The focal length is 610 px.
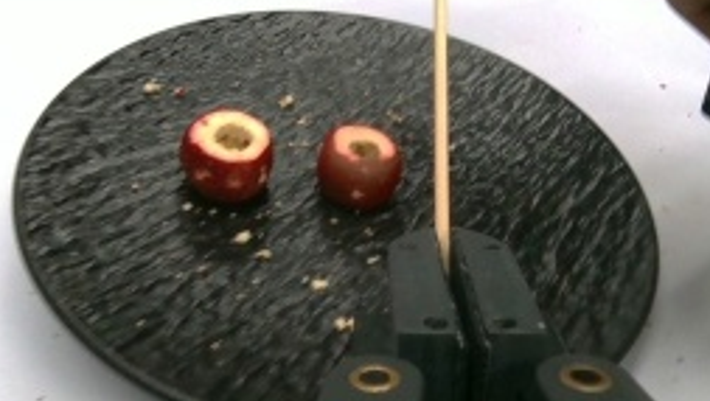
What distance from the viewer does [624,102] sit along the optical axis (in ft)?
1.017

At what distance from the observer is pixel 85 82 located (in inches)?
8.73

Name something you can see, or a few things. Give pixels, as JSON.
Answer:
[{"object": "thin wooden skewer", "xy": [439, 79]}]

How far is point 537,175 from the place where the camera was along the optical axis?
230mm

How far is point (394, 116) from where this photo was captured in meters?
0.254

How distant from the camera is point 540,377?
2.72 inches

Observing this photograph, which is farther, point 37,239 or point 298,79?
point 298,79

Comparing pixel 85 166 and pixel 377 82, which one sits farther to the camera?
pixel 377 82

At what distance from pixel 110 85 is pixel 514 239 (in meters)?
0.154

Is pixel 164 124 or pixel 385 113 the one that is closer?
pixel 164 124

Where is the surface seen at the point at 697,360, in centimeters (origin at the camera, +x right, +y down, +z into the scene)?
(11.2, 5.2, 19.1)

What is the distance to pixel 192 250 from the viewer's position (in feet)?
0.602

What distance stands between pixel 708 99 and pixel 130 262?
159 millimetres

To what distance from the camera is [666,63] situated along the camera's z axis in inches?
13.69

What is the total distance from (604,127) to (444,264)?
22.2cm

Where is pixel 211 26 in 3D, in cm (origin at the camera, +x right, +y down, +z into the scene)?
(-5.9, -7.2, 26.4)

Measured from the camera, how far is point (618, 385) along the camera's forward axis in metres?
0.066

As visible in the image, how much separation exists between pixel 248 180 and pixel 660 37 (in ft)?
0.976
